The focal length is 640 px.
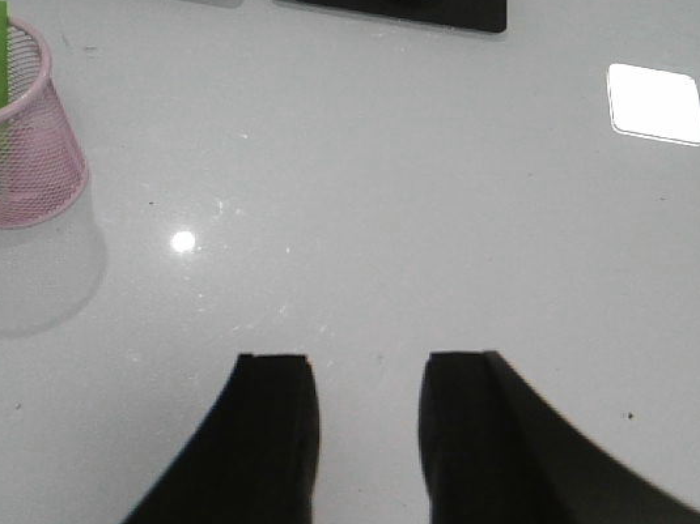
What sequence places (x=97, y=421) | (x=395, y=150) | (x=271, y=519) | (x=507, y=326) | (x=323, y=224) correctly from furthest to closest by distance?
1. (x=395, y=150)
2. (x=323, y=224)
3. (x=507, y=326)
4. (x=97, y=421)
5. (x=271, y=519)

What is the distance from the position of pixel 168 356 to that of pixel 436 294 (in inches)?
6.61

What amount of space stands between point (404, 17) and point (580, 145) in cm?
18.7

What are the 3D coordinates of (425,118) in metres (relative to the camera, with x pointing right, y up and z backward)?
(0.059, 0.111, -0.491)

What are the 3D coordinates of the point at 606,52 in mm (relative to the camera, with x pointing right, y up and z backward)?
(221, 180, -549)

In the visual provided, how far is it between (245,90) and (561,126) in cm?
24.7

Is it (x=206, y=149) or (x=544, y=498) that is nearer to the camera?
(x=544, y=498)

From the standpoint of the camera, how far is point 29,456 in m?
0.346

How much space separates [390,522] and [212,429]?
0.919 ft

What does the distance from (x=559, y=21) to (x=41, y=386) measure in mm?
497

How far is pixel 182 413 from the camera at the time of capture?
0.363 meters

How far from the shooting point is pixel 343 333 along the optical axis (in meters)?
0.395

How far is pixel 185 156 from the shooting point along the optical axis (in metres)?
0.453

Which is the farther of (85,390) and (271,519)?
(85,390)

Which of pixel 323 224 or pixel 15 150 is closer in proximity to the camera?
pixel 15 150

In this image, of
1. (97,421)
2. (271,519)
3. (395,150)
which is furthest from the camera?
(395,150)

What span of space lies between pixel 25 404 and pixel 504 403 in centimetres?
33.3

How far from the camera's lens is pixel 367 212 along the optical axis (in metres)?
0.442

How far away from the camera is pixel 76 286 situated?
39.5cm

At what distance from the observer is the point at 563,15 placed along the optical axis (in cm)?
57.0

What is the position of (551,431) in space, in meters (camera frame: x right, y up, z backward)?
(0.027, -0.023, -0.087)

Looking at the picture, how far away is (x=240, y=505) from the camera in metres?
0.076

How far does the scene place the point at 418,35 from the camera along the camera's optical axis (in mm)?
539
